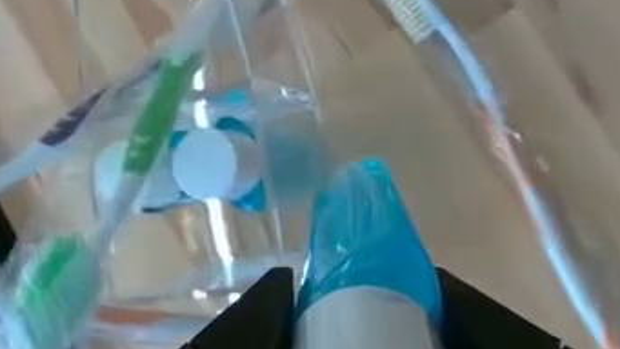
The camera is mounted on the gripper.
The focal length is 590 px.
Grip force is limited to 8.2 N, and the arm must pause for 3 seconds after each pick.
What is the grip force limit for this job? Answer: 8.2 N
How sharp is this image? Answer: It is rather blurry, with soft edges and little fine detail.
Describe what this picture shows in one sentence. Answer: Several toothbrushes and a clear plastic package holding white and blue items lie on a brownish surface, with a white object with a shiny blue tip between dark shapes at the bottom.
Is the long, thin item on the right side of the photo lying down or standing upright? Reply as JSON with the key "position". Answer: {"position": "lying down"}
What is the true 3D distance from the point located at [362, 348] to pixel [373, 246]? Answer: 2.6 centimeters
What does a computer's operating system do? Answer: It manages the computer's hardware and lets other programs run on it.
